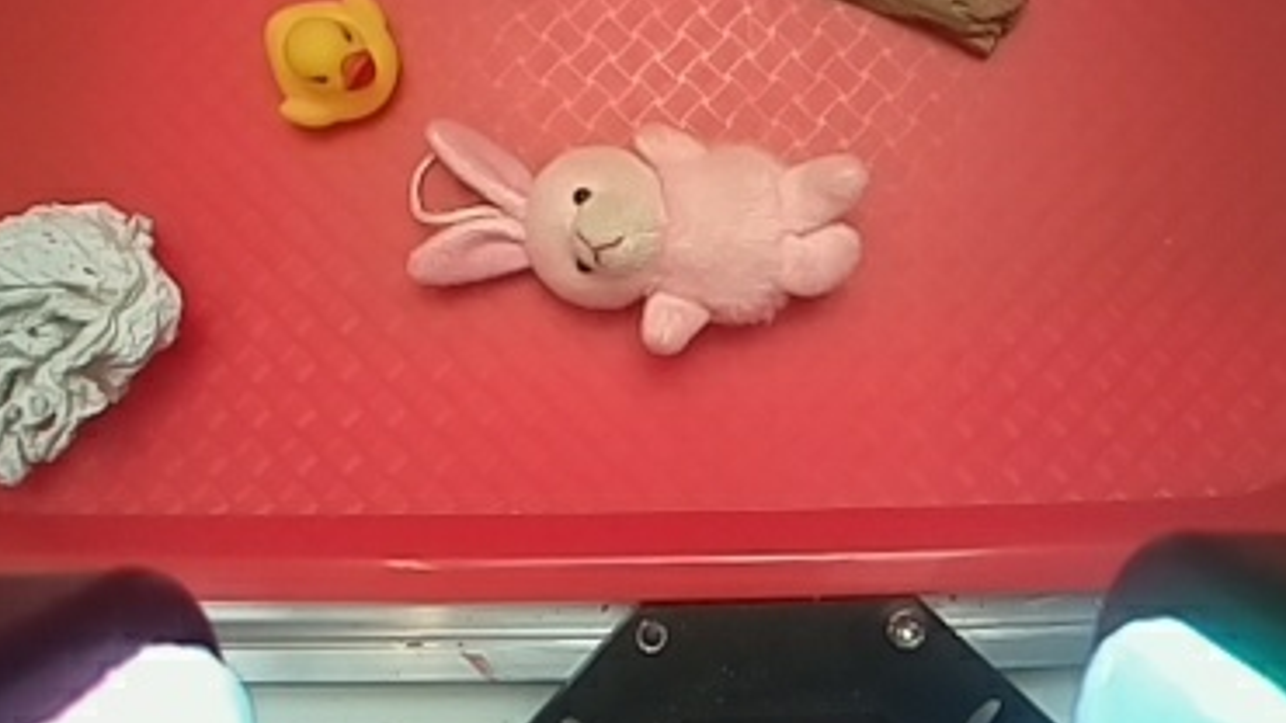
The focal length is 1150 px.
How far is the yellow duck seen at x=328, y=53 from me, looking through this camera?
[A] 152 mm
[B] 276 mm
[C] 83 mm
[B] 276 mm
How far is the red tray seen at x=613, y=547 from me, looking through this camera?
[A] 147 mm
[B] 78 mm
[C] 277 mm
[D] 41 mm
[C] 277 mm
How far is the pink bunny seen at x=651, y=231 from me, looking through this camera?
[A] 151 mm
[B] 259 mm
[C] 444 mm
[B] 259 mm
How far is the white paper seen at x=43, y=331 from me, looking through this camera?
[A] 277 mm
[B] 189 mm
[A] 277 mm
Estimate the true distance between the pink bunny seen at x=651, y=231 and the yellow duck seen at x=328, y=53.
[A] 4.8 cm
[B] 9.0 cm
[B] 9.0 cm
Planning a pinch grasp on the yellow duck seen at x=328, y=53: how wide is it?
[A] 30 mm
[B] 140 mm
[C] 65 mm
[A] 30 mm
